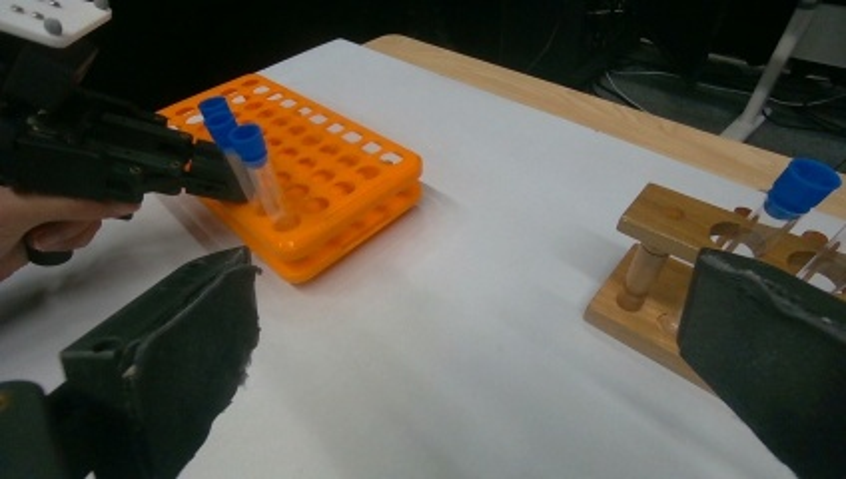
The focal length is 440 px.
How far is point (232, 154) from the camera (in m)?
0.24
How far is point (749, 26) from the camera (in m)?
1.69
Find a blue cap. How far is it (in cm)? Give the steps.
Pixel: (807, 184)
Endpoints: (783, 173), (816, 205)
Apparent size = √((816 − 783)² + (205 − 173)²) = 46 px
Physical size ≈ 1.6 cm
Depth = focal length × physical size ÷ apparent size = 440 × 1.6 ÷ 46 = 15.3 cm
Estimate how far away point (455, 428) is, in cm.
22.2
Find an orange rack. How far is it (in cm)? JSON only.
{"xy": [348, 174], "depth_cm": 30.3}
